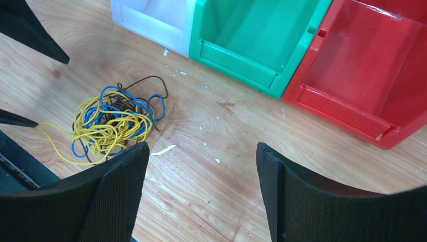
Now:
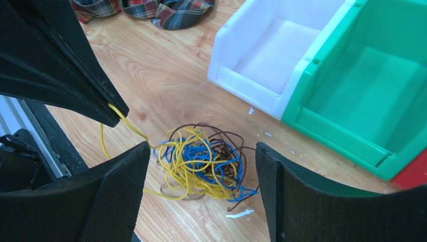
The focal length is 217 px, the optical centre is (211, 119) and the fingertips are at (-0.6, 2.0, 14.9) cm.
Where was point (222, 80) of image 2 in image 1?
[128, 22]
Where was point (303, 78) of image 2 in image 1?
[197, 9]
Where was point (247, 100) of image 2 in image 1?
[156, 41]
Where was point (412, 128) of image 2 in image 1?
[294, 48]
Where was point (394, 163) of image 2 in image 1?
[280, 82]
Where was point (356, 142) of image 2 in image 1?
[252, 69]
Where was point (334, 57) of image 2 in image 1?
out of view
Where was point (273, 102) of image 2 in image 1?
[178, 39]
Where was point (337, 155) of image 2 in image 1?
[243, 84]
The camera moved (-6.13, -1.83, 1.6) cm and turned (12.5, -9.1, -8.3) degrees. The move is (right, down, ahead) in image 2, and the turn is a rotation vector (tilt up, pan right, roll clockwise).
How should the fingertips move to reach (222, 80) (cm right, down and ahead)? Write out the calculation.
In image 1: (128, 22)
Lens distortion: small
With the camera's turn undone = (128, 22) rotated by (-12.5, 9.1, 8.3) degrees = (180, 70)
Disparity in x = 180 - 222 = -42 px
Pixels from centre = 180 - 211 = -31 px
Depth = (focal length × move right - pixels from centre × move ahead) / disparity = (217 × (-6.13) - (-31) × 1.6) / (-42) = (-1330.21 - (-49.6)) / (-42) = -1280.61 / (-42) = 30.5 cm
Right of the camera = (x - centre x) × depth / focal length = (222 - 211) × 30.5 / 217 = 1.5 cm
Down from the camera = (y - centre y) × depth / focal length = (80 - 119) × 30.5 / 217 = -5.5 cm
From the fingertips = (right, down, depth) - fingertips = (1.5, -5.5, 30.5) - (-0.6, 2.0, 14.9) = (2.1, -7.5, 15.6) cm
Between the fingers? no
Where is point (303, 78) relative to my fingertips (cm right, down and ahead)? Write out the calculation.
In image 1: (197, 9)
Lens distortion: small
With the camera's turn undone = (197, 9) rotated by (-12.5, 9.1, 8.3) degrees = (243, 64)
Disparity in x = 243 - 303 = -60 px
Pixels from centre = 243 - 211 = 32 px
Depth = (focal length × move right - pixels from centre × move ahead) / disparity = (217 × (-6.13) - 32 × 1.6) / (-60) = (-1330.21 - 51.2) / (-60) = -1381.41 / (-60) = 23.0 cm
Right of the camera = (x - centre x) × depth / focal length = (303 - 211) × 23.0 / 217 = 9.8 cm
Down from the camera = (y - centre y) × depth / focal length = (78 - 119) × 23.0 / 217 = -4.3 cm
From the fingertips = (right, down, depth) - fingertips = (9.8, -4.3, 23.0) - (-0.6, 2.0, 14.9) = (10.4, -6.3, 8.1) cm
Between the fingers? no
